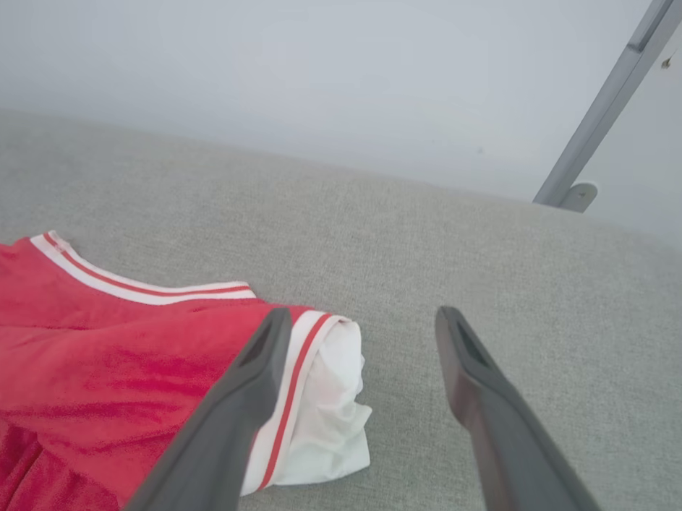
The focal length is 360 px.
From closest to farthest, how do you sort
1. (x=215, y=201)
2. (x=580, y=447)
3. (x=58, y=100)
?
(x=580, y=447)
(x=215, y=201)
(x=58, y=100)

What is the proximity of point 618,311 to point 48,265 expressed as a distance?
1.475 feet

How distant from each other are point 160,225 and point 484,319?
0.271 meters

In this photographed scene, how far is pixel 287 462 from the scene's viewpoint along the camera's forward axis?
0.192m

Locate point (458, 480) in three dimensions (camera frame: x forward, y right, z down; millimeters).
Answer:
(204, 68, 131)

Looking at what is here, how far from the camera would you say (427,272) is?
0.954ft

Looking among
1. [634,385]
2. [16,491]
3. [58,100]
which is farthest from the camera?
[58,100]

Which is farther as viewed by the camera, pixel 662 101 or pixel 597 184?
pixel 597 184

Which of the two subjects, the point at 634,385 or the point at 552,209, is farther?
the point at 552,209

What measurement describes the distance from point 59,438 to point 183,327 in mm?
76

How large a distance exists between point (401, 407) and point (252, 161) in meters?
0.277

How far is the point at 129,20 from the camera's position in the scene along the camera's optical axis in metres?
0.436

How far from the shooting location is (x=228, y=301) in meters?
0.251

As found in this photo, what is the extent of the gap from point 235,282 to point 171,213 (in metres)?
0.097

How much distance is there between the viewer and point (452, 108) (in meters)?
0.449

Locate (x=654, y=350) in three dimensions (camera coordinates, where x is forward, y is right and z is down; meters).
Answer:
(0.266, 0.247, 0.075)

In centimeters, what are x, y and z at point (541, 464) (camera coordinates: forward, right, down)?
(6.0, 3.4, 3.6)

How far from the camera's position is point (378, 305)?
268mm

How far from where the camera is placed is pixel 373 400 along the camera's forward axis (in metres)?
0.226

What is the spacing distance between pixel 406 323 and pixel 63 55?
1.926ft

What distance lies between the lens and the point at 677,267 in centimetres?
33.1

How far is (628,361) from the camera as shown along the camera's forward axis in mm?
259
